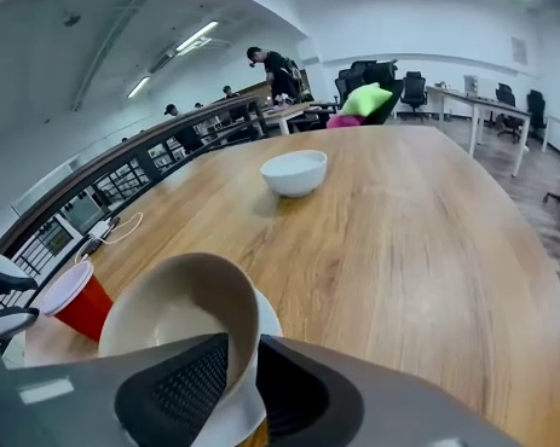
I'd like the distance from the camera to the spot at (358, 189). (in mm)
About 276 millimeters.
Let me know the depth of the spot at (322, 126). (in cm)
About 122.8 centimeters.
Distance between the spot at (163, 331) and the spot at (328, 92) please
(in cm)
About 547.4 centimeters.
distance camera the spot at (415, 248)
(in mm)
About 167 millimeters.
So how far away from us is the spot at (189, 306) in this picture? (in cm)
About 12.1 centimeters.
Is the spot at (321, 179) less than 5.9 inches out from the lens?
No.
